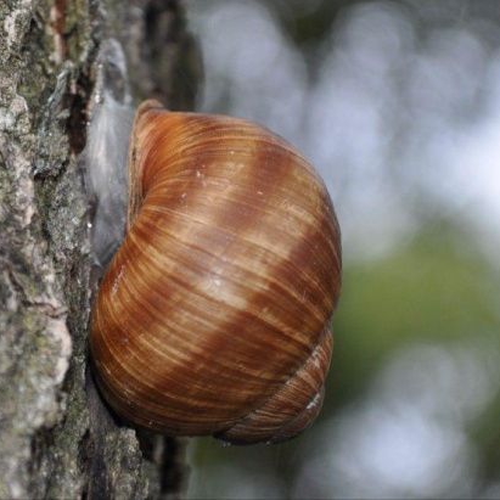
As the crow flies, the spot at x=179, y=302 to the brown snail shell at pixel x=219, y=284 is 0.5 cm.
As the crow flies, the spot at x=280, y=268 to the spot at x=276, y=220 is 0.6 cm.
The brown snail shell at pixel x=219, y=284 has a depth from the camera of 11.4 cm.
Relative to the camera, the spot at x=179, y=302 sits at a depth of 11.5 cm.
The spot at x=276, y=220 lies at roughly 11.7 cm from the camera.
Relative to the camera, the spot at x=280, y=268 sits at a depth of 11.6 cm.
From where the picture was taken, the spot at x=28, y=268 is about 11.4 cm away.
